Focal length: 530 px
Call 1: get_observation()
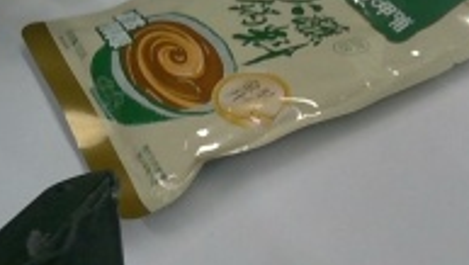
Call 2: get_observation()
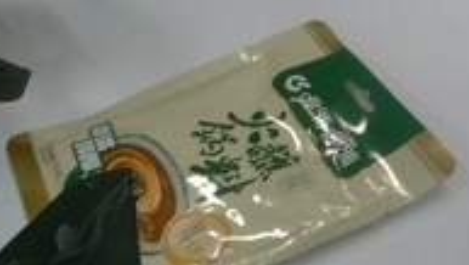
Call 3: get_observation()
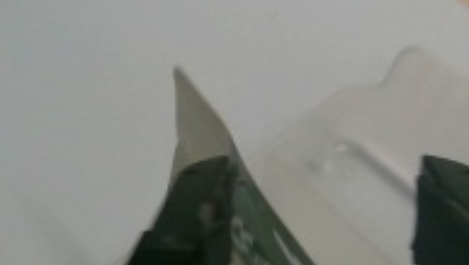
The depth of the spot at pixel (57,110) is 14.4 inches.
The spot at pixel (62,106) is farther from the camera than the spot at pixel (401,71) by 3.3 inches.
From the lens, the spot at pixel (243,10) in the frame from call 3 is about 16.5 inches away.
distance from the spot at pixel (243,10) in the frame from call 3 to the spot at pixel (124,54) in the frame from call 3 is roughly 3.9 inches
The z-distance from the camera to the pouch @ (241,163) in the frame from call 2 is 9.8 inches.
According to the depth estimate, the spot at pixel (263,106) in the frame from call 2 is 10.7 inches from the camera.
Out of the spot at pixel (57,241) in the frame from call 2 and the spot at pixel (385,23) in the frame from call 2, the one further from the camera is the spot at pixel (385,23) in the frame from call 2.
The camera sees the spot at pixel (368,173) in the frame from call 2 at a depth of 9.4 inches.
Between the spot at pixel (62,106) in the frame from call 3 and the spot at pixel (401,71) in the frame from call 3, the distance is 8.8 inches.
